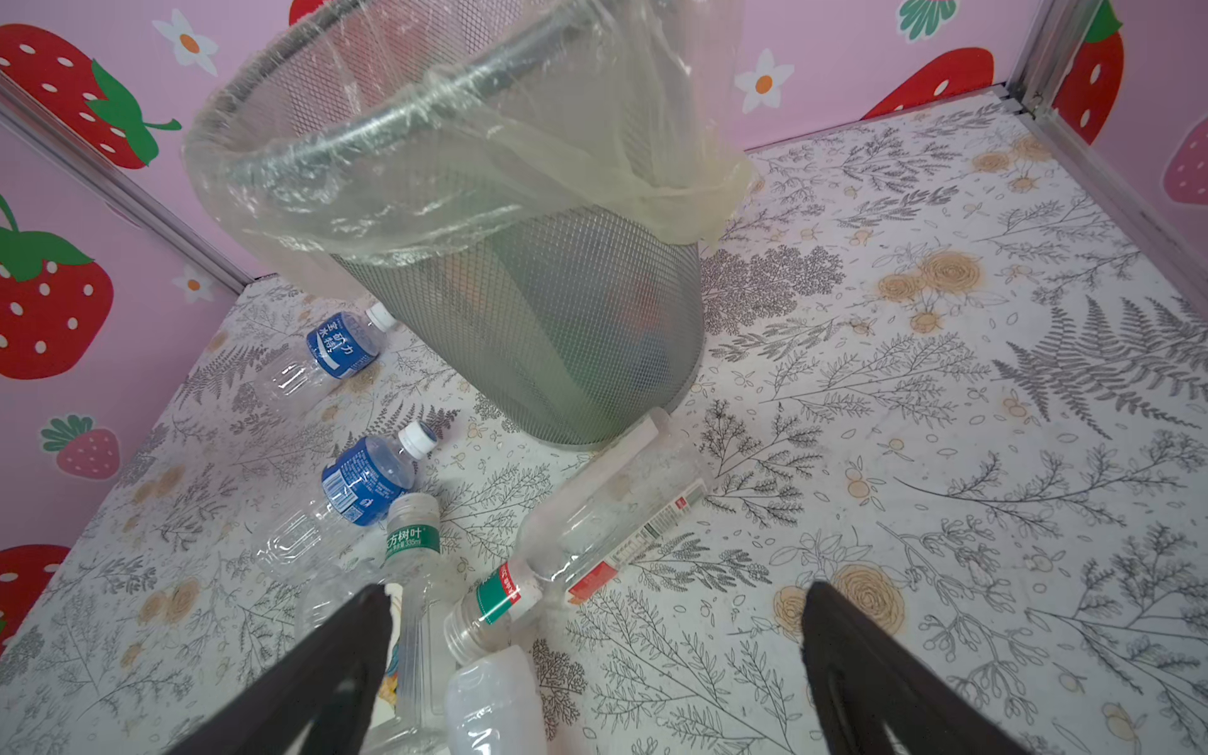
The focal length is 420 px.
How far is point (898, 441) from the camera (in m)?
0.301
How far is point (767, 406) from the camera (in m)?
0.346
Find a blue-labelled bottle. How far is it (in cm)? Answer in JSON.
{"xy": [304, 538], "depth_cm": 35.5}
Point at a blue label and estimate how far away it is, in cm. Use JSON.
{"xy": [358, 489], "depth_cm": 36.0}
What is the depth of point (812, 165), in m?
0.479
